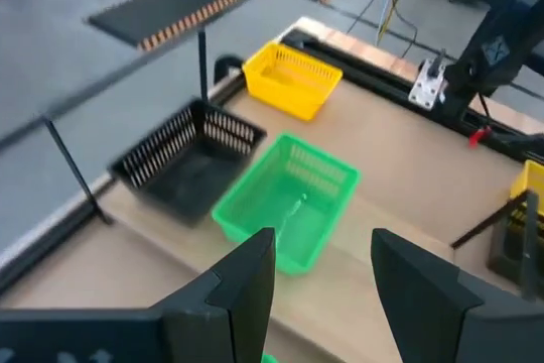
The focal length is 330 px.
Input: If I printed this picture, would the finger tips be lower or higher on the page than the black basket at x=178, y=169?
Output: Lower
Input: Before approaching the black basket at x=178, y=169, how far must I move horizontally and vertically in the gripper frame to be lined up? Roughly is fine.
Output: Left 6 inches / down 3 inches
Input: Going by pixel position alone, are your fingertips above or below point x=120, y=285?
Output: Above
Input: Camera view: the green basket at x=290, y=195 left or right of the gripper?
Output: Left
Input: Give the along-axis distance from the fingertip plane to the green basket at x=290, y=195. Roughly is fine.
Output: 12 inches
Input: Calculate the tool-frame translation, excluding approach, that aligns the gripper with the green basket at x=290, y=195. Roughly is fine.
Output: Left 1 inch; down 4 inches
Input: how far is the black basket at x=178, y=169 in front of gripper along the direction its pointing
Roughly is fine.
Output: 12 inches
